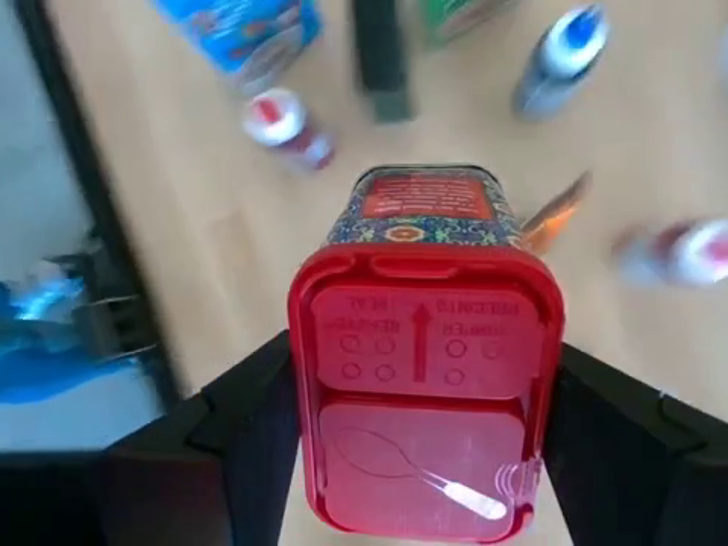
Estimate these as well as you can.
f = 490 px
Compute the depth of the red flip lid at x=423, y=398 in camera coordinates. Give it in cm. I'd say 8.8cm.
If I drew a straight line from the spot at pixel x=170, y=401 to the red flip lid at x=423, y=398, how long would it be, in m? 0.362m or so.
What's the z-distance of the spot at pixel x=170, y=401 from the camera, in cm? It's about 39.8cm away.
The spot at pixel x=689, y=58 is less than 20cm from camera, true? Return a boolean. False
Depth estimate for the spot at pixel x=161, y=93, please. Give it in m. 0.394m or so.
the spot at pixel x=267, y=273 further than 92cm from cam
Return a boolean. False
